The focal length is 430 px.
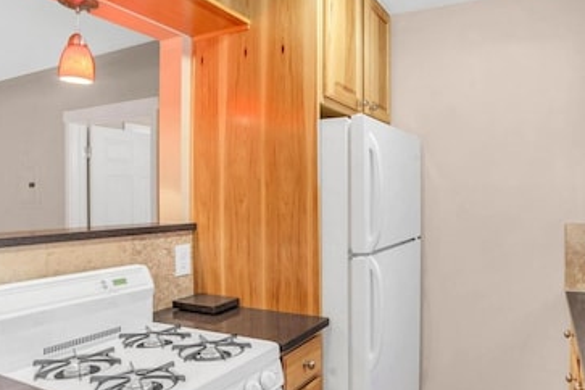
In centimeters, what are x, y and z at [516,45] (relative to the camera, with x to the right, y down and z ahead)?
(118, -79, 209)

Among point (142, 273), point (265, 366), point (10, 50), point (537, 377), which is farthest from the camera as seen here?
point (10, 50)

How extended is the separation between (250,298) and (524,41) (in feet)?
6.13

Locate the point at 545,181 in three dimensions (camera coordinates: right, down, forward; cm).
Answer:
(130, -7, 204)

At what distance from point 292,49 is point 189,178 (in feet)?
2.58

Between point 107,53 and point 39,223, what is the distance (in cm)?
131

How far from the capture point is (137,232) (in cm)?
185

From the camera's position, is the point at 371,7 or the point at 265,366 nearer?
the point at 265,366

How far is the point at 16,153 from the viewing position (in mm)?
3470

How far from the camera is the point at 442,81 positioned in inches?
90.0

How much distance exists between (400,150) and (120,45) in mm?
1773

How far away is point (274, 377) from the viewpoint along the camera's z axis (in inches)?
54.9

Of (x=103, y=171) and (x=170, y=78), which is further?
(x=103, y=171)

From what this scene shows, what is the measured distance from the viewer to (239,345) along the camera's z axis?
4.71 feet

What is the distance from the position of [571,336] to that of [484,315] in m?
0.60

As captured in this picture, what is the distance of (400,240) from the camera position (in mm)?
2003

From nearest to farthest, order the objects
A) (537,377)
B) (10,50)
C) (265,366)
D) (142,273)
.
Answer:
(265,366) < (142,273) < (537,377) < (10,50)

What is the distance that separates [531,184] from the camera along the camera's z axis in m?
2.08

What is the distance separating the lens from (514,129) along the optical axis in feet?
6.91

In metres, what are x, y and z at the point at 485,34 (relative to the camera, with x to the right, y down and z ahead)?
(1.05, -0.87, 2.16)

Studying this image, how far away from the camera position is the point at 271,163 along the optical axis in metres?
1.84

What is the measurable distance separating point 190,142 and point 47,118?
1.72 metres

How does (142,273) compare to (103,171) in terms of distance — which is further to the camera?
(103,171)
